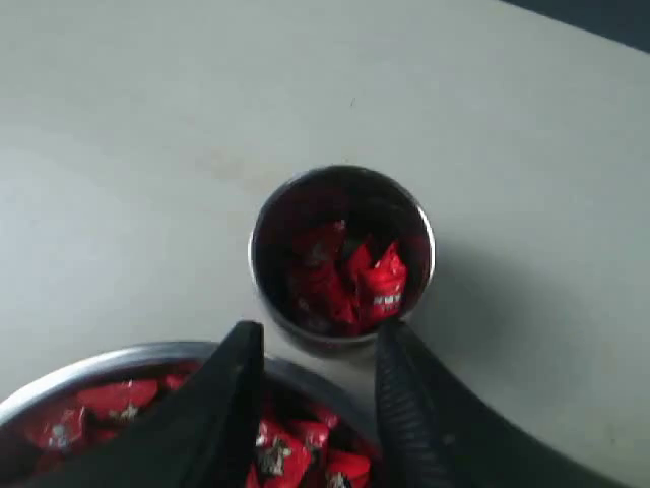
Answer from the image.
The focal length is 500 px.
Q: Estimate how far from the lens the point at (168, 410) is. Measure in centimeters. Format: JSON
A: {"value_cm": 7.8}
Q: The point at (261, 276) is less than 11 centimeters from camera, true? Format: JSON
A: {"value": false}
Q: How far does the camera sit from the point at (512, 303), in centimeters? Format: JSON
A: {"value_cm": 24.3}
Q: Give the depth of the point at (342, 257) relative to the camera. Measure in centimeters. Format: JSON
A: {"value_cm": 22.0}
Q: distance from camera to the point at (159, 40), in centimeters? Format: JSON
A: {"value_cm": 29.4}
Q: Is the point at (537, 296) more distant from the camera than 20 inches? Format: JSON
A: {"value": false}
